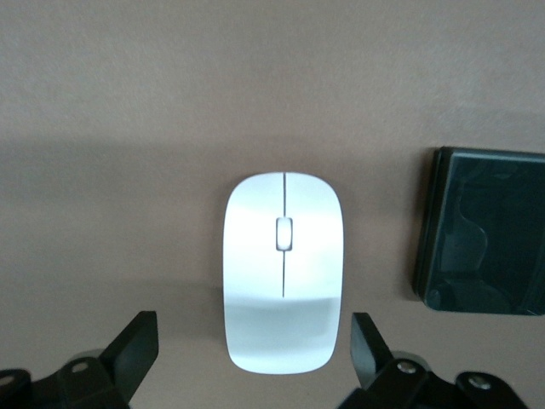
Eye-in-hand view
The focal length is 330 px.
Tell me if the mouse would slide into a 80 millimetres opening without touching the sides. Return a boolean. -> true
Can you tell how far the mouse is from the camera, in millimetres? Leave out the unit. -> 147
